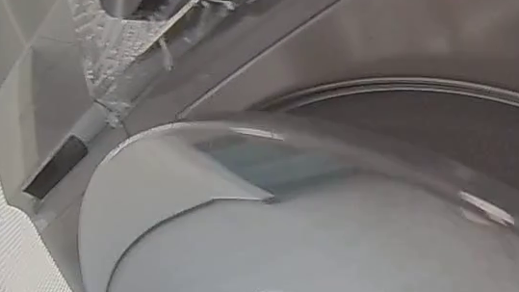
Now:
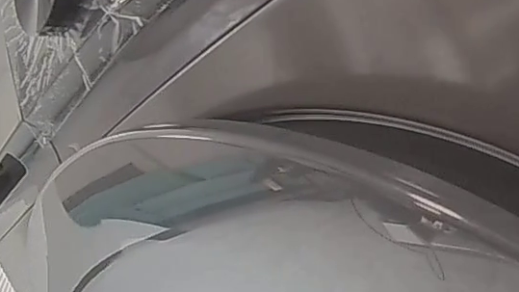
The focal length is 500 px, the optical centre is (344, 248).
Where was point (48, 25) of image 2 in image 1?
[136, 9]
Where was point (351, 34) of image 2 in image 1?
[433, 14]
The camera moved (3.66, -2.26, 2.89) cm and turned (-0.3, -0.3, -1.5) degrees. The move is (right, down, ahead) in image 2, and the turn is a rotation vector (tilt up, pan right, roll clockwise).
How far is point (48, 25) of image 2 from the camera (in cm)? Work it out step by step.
In image 1: (136, 9)
Lens distortion: too large to triangulate
Estimated depth ≈ 20.0 cm
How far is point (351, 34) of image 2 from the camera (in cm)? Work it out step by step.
In image 1: (433, 14)
Lens distortion: too large to triangulate
Estimated depth ≈ 15.8 cm
